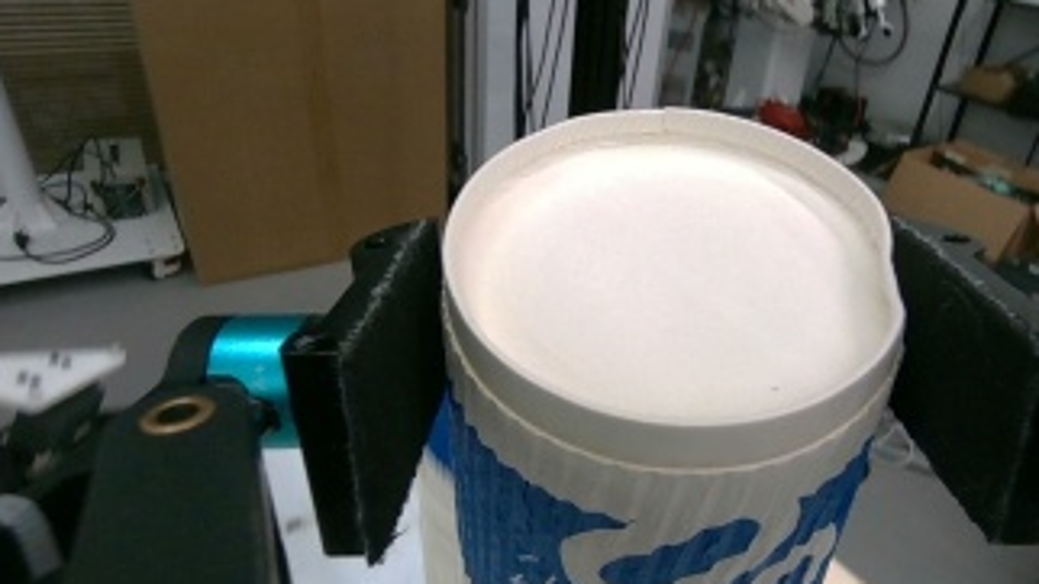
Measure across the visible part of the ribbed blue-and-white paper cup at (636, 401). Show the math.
Actual span ≈ 5.3 cm
Opposite edges: (450, 401), (882, 401)
Span in pixels = 882 - 450 = 432 px
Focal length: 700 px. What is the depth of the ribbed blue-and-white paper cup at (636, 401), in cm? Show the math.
Distance = focal length × actual span / span in pixels = 700 × 5.3 / 432 = 8.6 cm
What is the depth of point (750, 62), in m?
3.104
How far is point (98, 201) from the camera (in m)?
1.999
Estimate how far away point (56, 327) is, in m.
1.722
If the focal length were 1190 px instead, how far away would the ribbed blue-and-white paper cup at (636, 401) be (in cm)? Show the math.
Distance = focal length × actual span / span in pixels = 1190 × 5.3 / 432 = 14.6 cm
